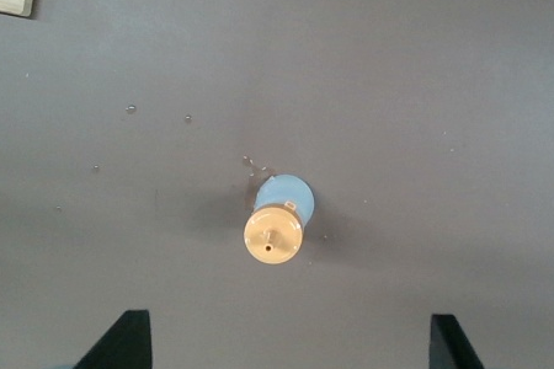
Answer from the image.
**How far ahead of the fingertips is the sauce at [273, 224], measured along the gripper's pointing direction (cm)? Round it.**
27 centimeters

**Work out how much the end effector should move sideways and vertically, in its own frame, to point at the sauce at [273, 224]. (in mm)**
34 millimeters left; 38 millimeters down

